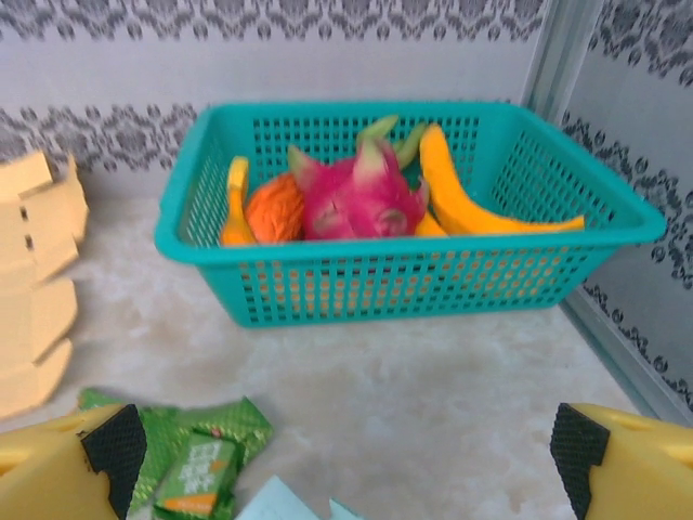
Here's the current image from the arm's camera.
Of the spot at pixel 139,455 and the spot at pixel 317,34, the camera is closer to the spot at pixel 139,455.
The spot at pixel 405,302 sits 33.2 cm from the camera.
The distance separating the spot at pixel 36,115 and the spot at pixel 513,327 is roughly 49.9 cm.
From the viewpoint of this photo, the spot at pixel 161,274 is 39.0 cm away.
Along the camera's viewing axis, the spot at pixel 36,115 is 42.2 cm out.
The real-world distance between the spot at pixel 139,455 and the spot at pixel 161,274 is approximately 32.4 cm.
